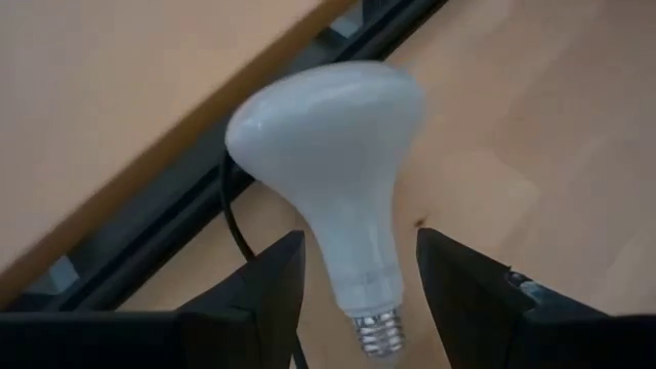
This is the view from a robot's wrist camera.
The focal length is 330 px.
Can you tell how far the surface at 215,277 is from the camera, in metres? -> 0.223 meters
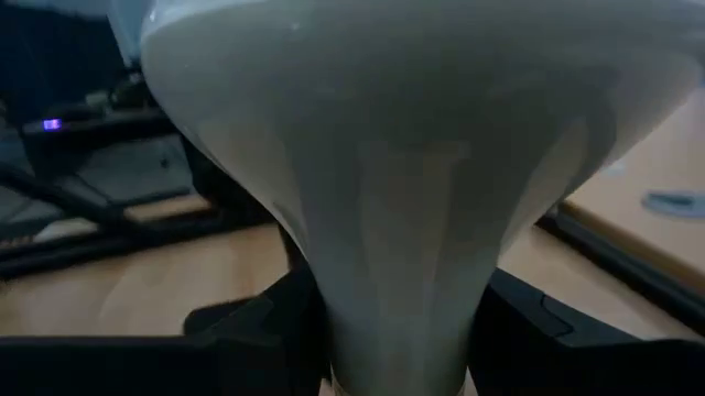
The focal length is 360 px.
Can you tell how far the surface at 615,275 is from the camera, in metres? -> 0.338 meters
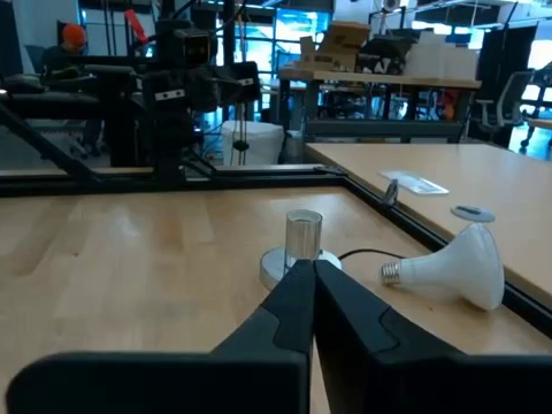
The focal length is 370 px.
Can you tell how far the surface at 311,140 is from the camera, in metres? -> 1.499 meters
